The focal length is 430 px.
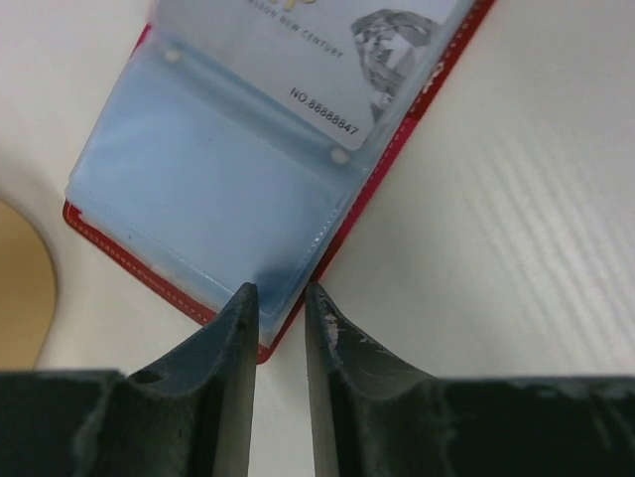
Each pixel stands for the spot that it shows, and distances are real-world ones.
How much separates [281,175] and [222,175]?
0.02 m

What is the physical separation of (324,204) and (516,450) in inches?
4.45

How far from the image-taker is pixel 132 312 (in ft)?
0.56

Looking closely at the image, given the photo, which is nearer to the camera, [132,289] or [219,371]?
[219,371]

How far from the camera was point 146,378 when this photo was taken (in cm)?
7.0

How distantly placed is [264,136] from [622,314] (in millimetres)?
120

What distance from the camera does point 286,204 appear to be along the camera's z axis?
143mm

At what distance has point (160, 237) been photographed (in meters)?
0.15

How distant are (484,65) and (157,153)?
0.11 meters

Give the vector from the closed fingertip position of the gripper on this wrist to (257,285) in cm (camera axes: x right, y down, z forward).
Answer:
(-0.8, -0.3, 0.0)

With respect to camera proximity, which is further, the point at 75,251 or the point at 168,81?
the point at 75,251

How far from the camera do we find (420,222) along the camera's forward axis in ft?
0.46

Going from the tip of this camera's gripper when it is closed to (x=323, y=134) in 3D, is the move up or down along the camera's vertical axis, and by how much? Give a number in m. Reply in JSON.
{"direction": "up", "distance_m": 0.052}

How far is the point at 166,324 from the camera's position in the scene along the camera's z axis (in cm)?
16.7

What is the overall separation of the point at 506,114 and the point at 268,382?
120mm

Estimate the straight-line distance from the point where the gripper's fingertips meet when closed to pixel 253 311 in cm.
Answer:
2.7

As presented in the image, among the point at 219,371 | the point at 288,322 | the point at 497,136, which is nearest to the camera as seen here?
the point at 219,371

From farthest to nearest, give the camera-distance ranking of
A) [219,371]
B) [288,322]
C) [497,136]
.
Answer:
[288,322], [497,136], [219,371]

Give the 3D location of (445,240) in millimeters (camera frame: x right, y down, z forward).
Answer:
(40, 1, 139)

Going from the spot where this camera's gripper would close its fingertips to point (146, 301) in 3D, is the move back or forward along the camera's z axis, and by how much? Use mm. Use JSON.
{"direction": "forward", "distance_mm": 19}

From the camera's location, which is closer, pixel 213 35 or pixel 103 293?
pixel 213 35

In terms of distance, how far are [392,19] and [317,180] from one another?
5.2cm

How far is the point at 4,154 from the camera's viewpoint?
0.582ft

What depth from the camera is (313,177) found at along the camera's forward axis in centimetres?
13.9

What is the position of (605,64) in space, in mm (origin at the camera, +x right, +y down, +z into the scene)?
(80, -48, 124)

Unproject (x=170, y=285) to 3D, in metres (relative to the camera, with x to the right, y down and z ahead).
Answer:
(-0.057, 0.018, 0.162)

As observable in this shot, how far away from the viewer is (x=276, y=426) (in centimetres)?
16.0
